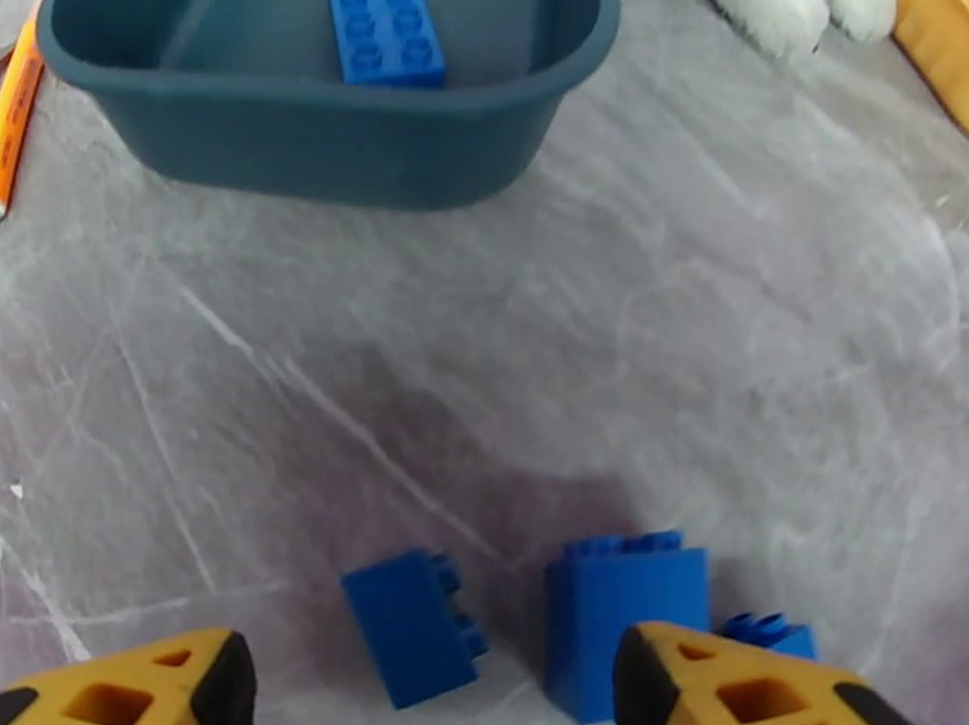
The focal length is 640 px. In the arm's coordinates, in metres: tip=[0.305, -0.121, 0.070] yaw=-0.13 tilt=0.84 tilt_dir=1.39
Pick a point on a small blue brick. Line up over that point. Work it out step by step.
Small blue brick: at (414, 622)
Spot straight below the gripper: (437, 636)
Error right in the image ≈ -0.005 m
Error up in the image ≈ 0.002 m
Image right, in the arm's axes = (cos(yaw), sin(yaw)) = (cos(-0.13), sin(-0.13)) = (0.992, -0.130)
Image up, in the arm's axes = (-sin(yaw), cos(yaw)) = (0.130, 0.992)
Move = error right * image right + error up * image up = -0.005 * (0.992, -0.130) + 0.002 * (0.130, 0.992) = (-0.005, 0.003) m
New position = tip + move = (0.305, -0.121) + (-0.005, 0.003) = (0.300, -0.118) m
Length of the move = sqrt((-0.005)^2 + 0.003^2) = 0.006 m
Lined up before the move (within 0.02 m)? 0.006 < 0.02, so yes
